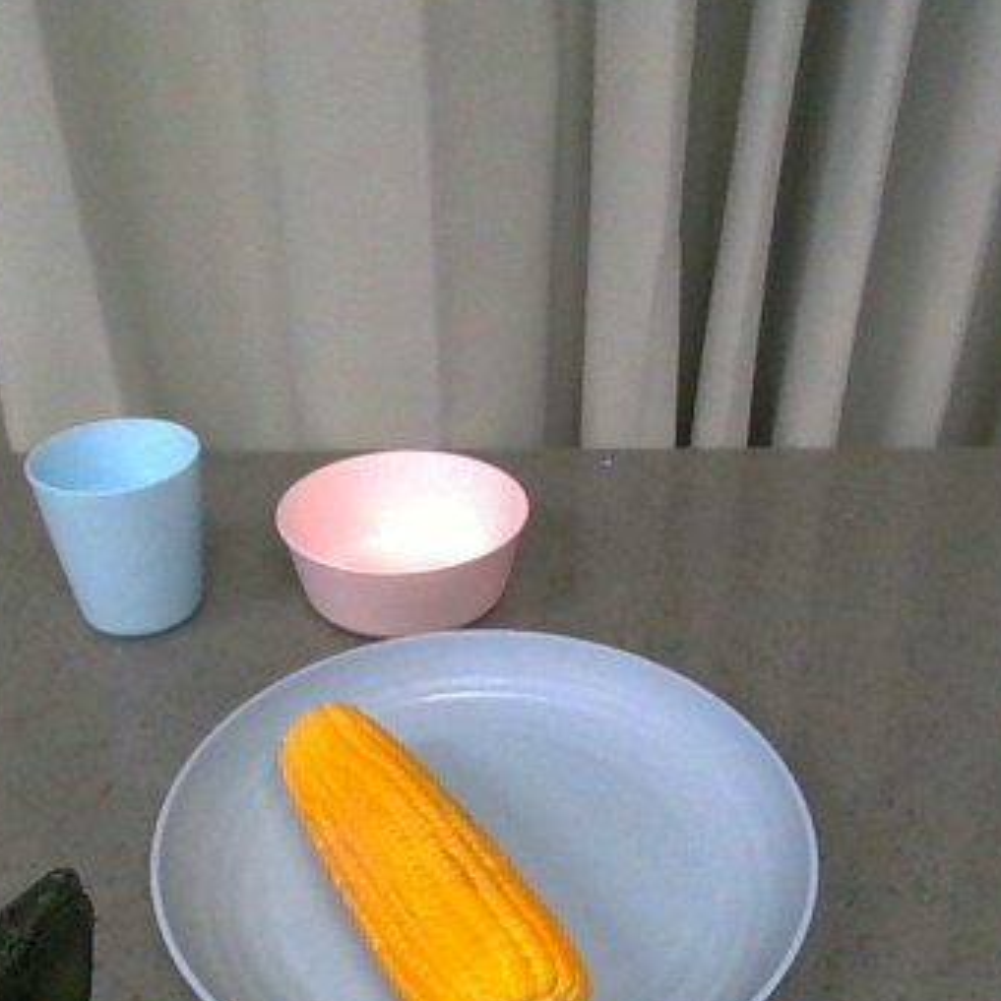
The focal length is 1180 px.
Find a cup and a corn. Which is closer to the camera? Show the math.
Cup: pixel (104, 459), depth ~ 56.6 cm
Corn: pixel (470, 946), depth ~ 33.8 cm
Comparison: 33.8 < 56.6
Closer to the camera: corn
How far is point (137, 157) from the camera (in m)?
0.65
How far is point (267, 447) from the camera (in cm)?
75.3
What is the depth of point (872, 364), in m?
0.71
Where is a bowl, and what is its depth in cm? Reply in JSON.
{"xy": [400, 538], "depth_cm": 61.3}
